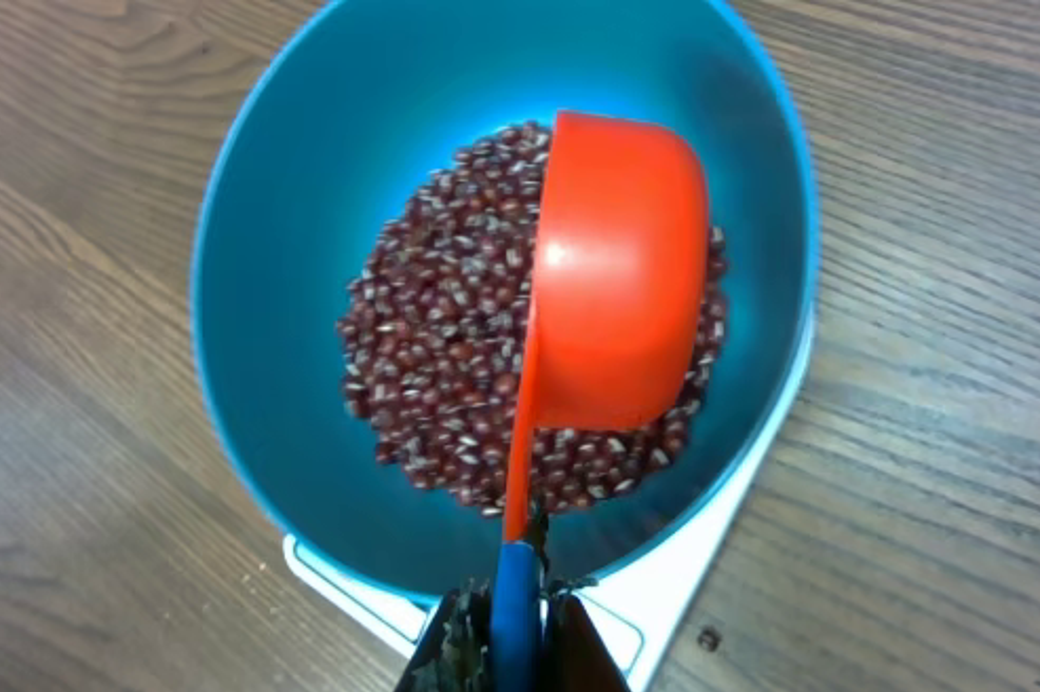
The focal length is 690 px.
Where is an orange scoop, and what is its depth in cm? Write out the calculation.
Position in the image: (621, 233)
Endpoints: (529, 325), (690, 345)
Size in the image = sqrt((690 - 529)^2 + (345 - 325)^2) = 162 px
Actual size ≈ 2.9 cm
Depth = focal length * actual size / size in the image = 690 * 2.9 / 162 = 12.4 cm
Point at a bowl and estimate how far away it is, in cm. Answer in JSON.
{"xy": [401, 74], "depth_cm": 20.7}
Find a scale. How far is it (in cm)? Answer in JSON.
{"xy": [636, 602], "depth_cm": 22.5}
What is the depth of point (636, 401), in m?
0.12
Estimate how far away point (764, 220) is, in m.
0.17
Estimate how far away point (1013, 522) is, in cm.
20.9
